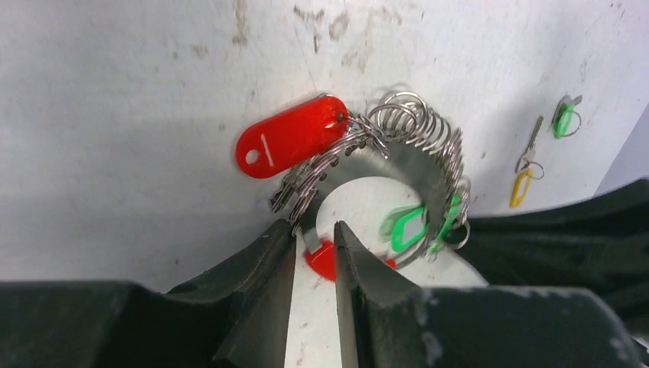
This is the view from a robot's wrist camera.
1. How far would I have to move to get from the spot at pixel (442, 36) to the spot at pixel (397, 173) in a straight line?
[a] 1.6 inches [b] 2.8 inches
b
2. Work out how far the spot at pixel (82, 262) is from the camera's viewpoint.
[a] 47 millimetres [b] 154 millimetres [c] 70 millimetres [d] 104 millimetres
d
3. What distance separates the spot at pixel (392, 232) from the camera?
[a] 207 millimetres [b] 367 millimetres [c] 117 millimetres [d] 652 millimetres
a
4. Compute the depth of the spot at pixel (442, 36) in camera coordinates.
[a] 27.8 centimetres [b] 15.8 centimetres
b
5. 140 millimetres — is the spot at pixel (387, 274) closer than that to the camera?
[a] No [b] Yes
b
